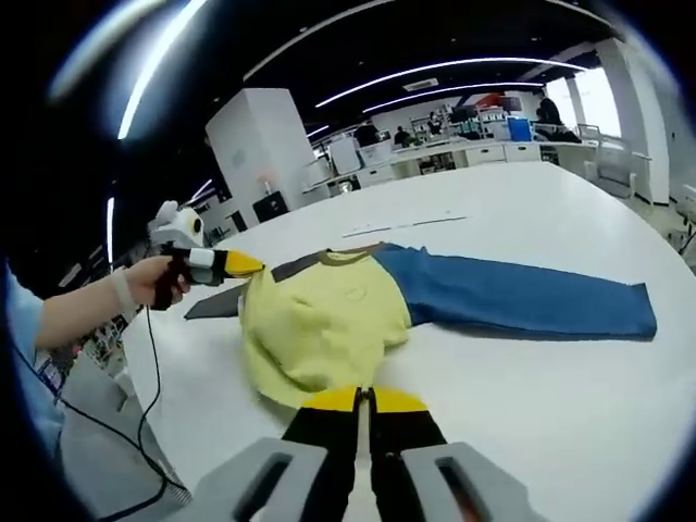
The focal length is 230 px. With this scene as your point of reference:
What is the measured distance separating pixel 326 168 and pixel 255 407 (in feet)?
8.319

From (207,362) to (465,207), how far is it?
587 mm

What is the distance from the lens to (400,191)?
29.31 inches

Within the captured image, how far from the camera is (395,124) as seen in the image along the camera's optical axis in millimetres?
4864

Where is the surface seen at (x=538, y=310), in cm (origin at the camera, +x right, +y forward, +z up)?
(17.9, 17.7, -3.2)

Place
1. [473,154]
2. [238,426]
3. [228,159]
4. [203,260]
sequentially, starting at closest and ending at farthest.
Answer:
[238,426], [203,260], [473,154], [228,159]

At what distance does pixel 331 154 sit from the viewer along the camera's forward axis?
2121 mm

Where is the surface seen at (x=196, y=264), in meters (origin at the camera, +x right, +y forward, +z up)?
(-0.196, 0.224, 0.016)

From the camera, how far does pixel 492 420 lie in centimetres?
12.2

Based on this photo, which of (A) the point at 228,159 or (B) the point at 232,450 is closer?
(B) the point at 232,450

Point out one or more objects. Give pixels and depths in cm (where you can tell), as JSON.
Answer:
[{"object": "blue sleeve", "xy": [511, 305], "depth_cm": 19.9}, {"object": "shirt", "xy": [321, 321]}, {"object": "dark grey sleeve", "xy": [218, 302], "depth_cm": 48.9}, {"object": "broad white table", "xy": [567, 401]}]

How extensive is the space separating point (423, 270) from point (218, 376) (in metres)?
0.327

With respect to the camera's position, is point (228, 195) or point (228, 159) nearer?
point (228, 159)

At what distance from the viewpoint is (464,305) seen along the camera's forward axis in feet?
0.730

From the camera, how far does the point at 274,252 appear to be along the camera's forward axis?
2.141 feet

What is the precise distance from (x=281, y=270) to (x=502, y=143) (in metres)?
2.190

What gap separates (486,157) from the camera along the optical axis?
1.673 metres

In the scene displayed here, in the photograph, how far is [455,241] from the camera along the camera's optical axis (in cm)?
34.7
